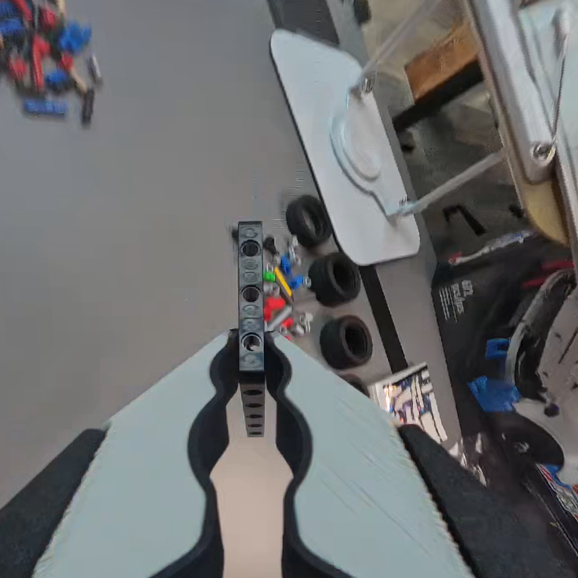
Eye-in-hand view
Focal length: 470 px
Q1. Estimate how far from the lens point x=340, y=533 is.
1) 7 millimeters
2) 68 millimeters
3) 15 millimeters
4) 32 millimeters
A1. 2)

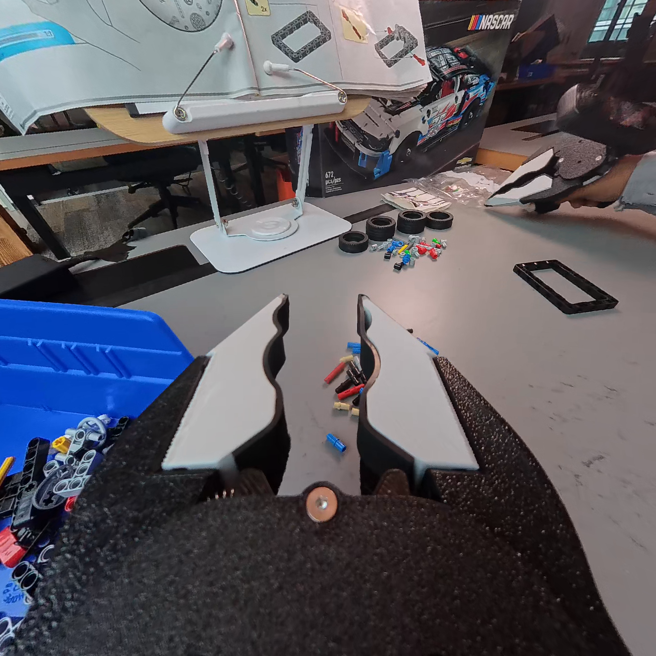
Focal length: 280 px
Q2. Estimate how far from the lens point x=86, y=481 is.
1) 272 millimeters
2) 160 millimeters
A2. 2)

